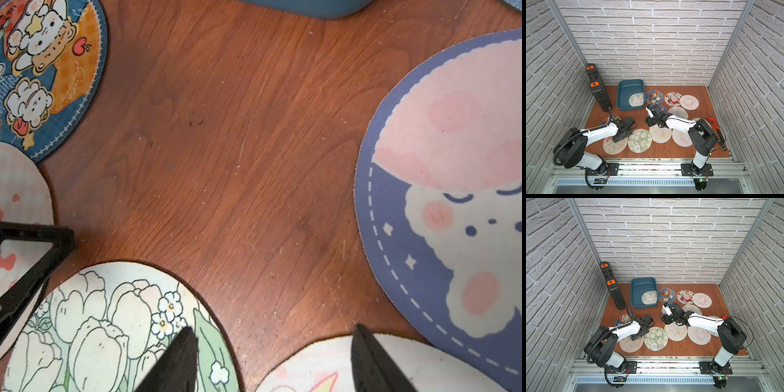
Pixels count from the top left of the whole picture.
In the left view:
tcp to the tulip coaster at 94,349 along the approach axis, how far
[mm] Approximately 58 millimeters.
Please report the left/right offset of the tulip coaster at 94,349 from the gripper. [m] I'd say 0.122 meters left.
